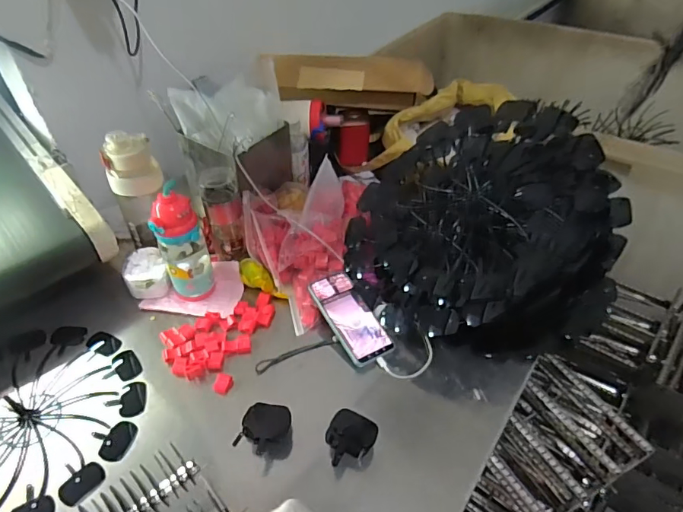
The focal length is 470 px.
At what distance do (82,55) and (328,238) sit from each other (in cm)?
58.0

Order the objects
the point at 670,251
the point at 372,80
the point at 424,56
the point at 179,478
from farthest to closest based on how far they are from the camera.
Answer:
the point at 424,56
the point at 670,251
the point at 372,80
the point at 179,478

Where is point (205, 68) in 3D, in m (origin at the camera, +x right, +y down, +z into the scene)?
(-0.490, -0.662, 1.682)

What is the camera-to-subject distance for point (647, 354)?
1.10 meters

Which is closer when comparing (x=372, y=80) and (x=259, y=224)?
(x=259, y=224)

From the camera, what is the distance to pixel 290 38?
1763 millimetres

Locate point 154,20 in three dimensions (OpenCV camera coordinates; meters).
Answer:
(-0.620, -0.765, 1.544)

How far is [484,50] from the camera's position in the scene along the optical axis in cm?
174.0

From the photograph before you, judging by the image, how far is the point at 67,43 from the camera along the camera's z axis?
0.84 meters

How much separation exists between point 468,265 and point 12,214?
75.1cm

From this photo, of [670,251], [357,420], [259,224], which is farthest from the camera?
[670,251]

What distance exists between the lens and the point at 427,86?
1.06 m

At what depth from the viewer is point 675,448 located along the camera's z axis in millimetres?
1127

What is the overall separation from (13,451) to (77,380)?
13.0 centimetres

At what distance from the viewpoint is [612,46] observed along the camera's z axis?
147.0 centimetres

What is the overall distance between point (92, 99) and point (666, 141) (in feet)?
5.27

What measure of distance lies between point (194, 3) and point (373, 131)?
36.00 inches

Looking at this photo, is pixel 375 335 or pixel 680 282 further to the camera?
pixel 680 282

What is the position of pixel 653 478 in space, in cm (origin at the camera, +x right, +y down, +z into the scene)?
(76.5, 55.1, 117.0)

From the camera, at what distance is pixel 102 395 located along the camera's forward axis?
27.08 inches

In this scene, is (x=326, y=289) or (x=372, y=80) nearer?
(x=326, y=289)

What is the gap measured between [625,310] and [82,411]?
1.23 meters

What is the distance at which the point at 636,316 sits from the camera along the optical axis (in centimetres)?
119.2
